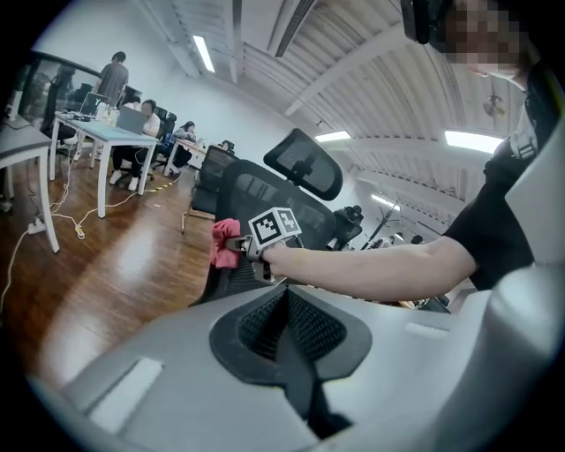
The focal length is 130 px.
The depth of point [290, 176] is 1.5 feet.
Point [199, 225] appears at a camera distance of 5.0 feet.
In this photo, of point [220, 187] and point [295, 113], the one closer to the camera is point [220, 187].
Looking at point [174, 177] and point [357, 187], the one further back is point [357, 187].
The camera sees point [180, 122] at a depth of 7.9 feet.
